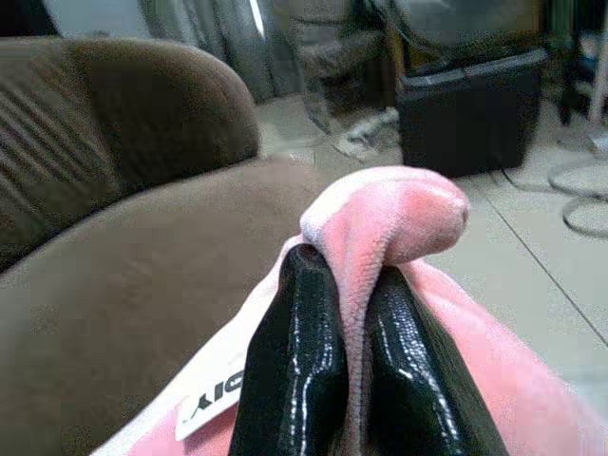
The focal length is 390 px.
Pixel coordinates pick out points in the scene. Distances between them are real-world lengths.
Q1. how far away is pixel x=221, y=417 from pixel x=450, y=47
A1. 124.7 cm.

Q2. For pixel x=499, y=391 and pixel x=122, y=150, which is farther from the camera?
A2. Pixel x=122, y=150.

Q3. Which sits in front relative to the camera, pixel x=221, y=417 or pixel x=450, y=47?
A3. Pixel x=221, y=417.

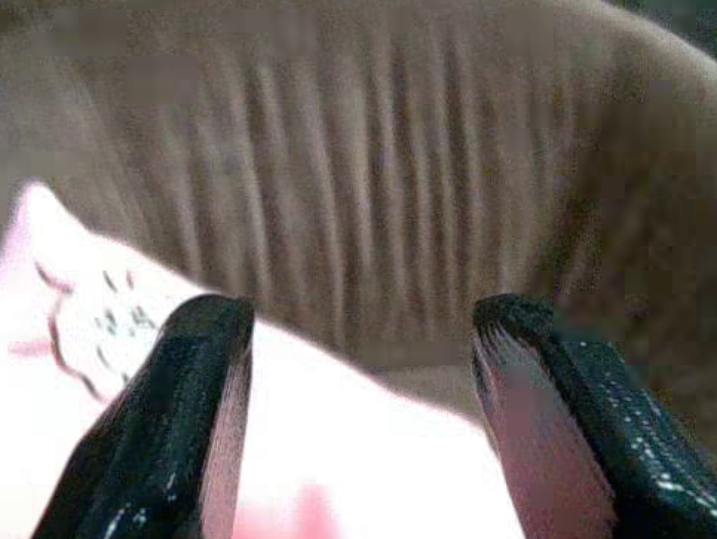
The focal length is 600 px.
Q4. how far away is pixel x=386, y=303 from pixel x=637, y=447
A4. 49.3 cm.

Q5. For pixel x=70, y=474 and pixel x=659, y=122, which is farther from the camera?
A5. Pixel x=659, y=122.

Q6. Which sits in front relative to the camera, pixel x=637, y=447 or pixel x=386, y=303?
A6. Pixel x=637, y=447.

